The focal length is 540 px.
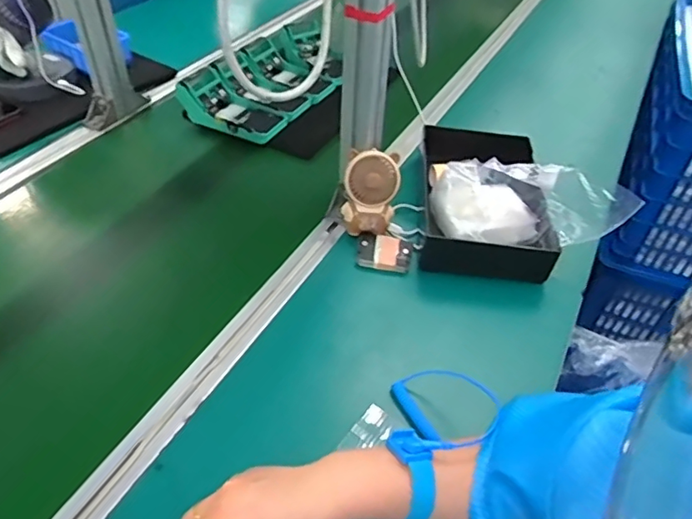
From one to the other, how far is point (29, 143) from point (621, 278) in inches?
47.10

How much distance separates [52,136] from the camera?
84.4cm

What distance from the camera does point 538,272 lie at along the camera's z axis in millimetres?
651

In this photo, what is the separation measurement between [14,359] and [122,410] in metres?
0.139

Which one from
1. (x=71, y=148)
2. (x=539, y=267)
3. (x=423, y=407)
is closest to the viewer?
(x=423, y=407)

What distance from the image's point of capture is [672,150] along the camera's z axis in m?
0.997

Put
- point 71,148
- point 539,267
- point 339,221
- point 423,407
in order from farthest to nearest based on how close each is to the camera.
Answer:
point 71,148, point 339,221, point 539,267, point 423,407

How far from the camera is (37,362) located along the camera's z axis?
65.6cm

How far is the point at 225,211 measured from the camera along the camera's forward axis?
0.809 metres

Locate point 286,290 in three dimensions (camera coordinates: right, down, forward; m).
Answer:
(-0.070, 0.037, 0.640)

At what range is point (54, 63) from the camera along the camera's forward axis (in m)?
0.920

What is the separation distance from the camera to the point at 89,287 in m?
0.716

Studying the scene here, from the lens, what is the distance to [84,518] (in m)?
0.441

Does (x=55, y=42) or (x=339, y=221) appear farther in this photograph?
(x=55, y=42)

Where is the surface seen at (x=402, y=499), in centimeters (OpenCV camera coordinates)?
(4.3, 18.2, 41.3)

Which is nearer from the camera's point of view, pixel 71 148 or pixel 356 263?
pixel 356 263

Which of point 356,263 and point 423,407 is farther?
point 356,263

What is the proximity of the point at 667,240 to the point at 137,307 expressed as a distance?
1026mm

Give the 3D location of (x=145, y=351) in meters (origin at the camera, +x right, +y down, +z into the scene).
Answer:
(-0.268, 0.123, 0.727)

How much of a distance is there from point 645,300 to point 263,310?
3.282ft

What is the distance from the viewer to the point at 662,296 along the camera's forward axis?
1.215 metres

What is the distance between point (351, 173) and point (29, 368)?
45.2cm

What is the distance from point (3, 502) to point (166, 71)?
71.7 centimetres
